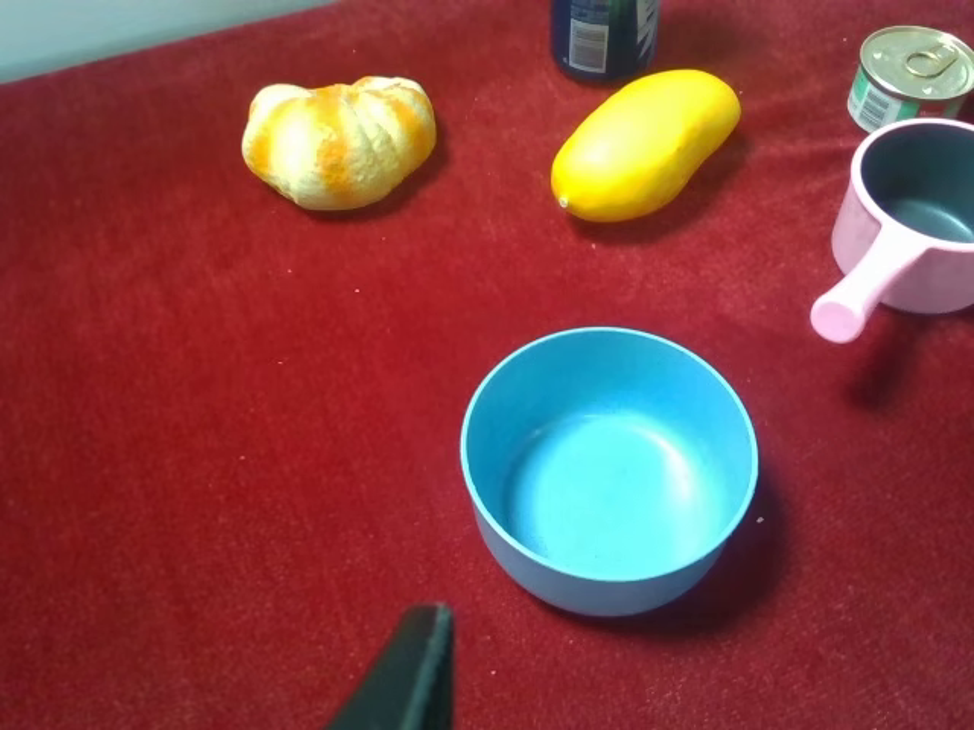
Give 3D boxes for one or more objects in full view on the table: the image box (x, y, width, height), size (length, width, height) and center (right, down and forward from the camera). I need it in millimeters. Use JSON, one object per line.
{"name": "blue bowl", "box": [461, 327, 297, 289], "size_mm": [110, 107, 55], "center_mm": [45, 45, 368]}

